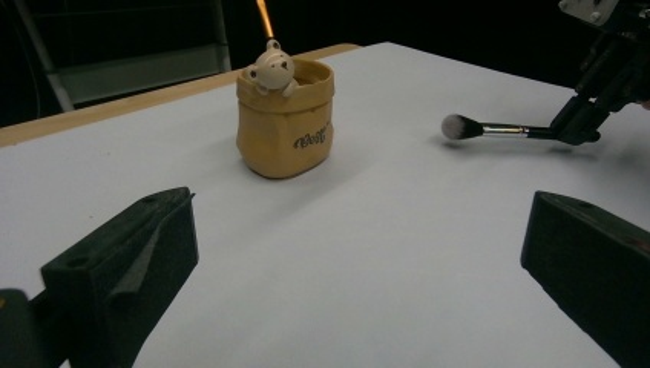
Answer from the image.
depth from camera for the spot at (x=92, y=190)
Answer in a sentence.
The picture puts the spot at (x=92, y=190) at a depth of 261mm.
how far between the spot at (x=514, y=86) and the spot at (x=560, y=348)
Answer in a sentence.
Measured point to point, the spot at (x=514, y=86) and the spot at (x=560, y=348) are 418mm apart.
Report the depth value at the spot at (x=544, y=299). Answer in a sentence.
From the viewpoint of this photo, the spot at (x=544, y=299) is 196mm away.
